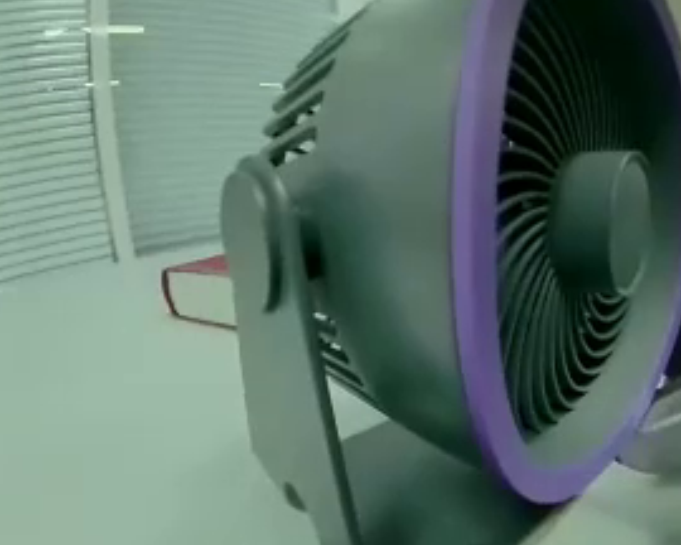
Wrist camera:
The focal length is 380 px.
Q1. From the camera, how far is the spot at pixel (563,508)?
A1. Depth: 12.1 centimeters.

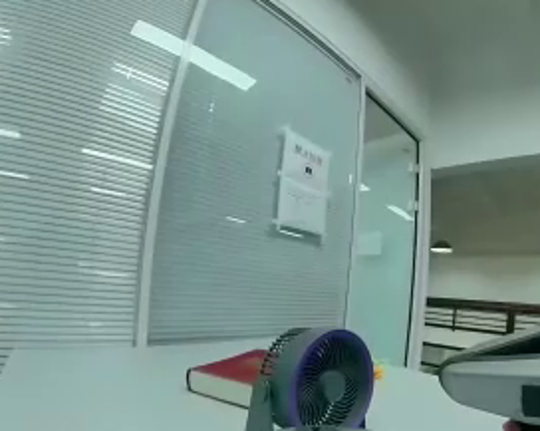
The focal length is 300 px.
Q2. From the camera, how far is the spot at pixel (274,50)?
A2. Depth: 149.9 centimeters.

